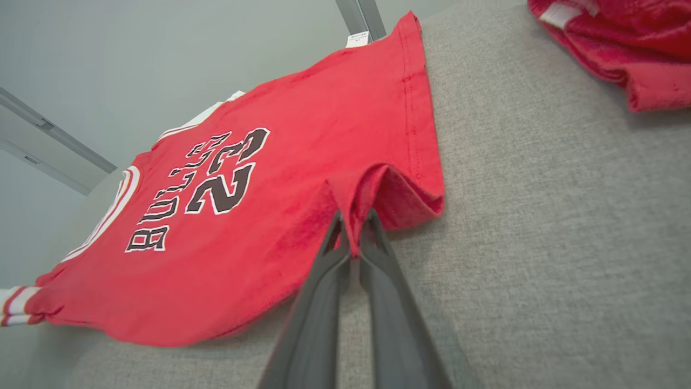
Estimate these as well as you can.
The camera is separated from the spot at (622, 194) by 10 cm.
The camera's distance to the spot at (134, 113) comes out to 74 cm.
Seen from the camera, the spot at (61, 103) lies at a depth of 72 cm.
